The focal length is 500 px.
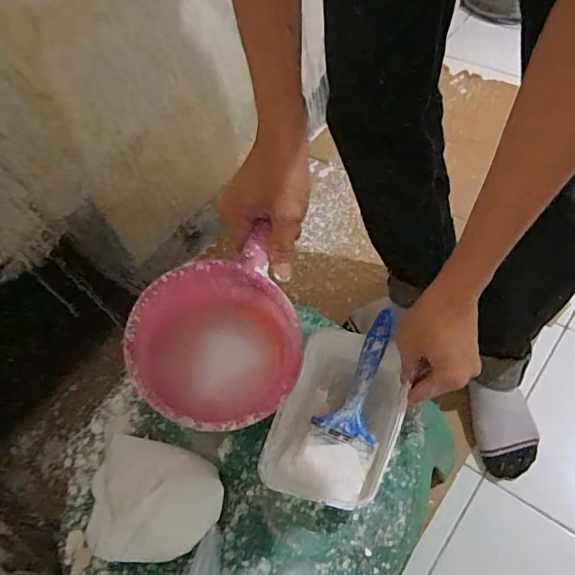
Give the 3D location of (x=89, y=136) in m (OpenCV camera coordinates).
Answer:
(-0.280, -0.215, 0.776)

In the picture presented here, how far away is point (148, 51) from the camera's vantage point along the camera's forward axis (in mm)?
797

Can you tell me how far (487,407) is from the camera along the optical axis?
74.7 centimetres

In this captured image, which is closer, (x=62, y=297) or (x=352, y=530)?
(x=352, y=530)

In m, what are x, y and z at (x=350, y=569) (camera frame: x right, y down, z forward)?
(0.060, 0.263, 0.447)

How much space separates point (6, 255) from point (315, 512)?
0.560 m

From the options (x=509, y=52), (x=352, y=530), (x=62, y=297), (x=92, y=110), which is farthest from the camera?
(x=509, y=52)

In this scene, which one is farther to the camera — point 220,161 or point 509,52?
point 509,52

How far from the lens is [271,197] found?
0.440 m

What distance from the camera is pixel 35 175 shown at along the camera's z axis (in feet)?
2.392

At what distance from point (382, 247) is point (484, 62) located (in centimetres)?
74.8

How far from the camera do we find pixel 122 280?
92.1 cm

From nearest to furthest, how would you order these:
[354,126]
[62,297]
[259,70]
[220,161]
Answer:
[259,70], [354,126], [62,297], [220,161]

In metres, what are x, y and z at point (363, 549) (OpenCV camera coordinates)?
(0.073, 0.248, 0.454)

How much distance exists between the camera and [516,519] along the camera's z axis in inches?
26.57

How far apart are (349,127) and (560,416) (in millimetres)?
588

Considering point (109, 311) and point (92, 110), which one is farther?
point (109, 311)

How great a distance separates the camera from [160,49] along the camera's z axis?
0.807m

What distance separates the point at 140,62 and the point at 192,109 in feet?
0.388

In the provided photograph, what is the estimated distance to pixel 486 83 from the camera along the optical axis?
120.5 centimetres

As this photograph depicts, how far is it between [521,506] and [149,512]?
52.2 centimetres

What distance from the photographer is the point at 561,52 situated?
0.972 feet

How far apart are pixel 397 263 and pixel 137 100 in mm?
467
